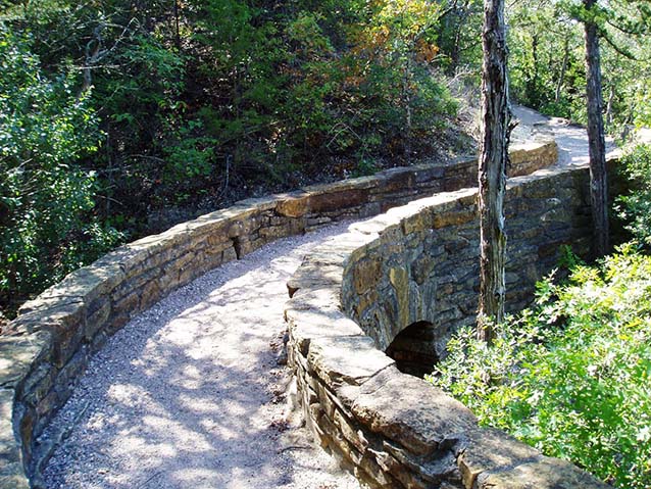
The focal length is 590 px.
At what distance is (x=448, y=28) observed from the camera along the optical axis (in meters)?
15.2

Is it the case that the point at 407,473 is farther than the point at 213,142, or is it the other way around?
the point at 213,142

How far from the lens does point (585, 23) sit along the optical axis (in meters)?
8.89

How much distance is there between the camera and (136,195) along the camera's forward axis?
9336 millimetres

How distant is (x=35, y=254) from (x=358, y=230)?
3.31 meters

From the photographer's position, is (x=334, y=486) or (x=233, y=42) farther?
(x=233, y=42)

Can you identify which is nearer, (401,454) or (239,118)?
(401,454)

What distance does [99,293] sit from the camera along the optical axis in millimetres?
4680

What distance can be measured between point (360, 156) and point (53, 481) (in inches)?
304

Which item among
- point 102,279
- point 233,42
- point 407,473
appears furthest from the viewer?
point 233,42

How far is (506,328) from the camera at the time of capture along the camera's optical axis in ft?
14.2

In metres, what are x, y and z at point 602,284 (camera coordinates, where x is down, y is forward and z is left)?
(0.35, 5.16, -2.41)

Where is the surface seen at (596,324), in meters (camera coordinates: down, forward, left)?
(0.56, 4.16, -1.90)

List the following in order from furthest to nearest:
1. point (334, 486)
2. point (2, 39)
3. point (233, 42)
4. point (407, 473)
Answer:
point (233, 42), point (2, 39), point (334, 486), point (407, 473)

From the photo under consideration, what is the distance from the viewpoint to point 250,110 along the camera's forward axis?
9.12m

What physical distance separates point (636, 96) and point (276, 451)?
11.0 m

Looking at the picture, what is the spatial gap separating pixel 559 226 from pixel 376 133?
3.50 meters

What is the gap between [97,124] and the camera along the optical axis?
799cm

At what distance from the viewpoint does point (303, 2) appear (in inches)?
396

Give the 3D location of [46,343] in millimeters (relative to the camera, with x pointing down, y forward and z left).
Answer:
(626, 3746, 1764)

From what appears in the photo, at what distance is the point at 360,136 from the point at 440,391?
26.6 ft

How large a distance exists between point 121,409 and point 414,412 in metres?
2.22

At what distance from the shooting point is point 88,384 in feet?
13.8
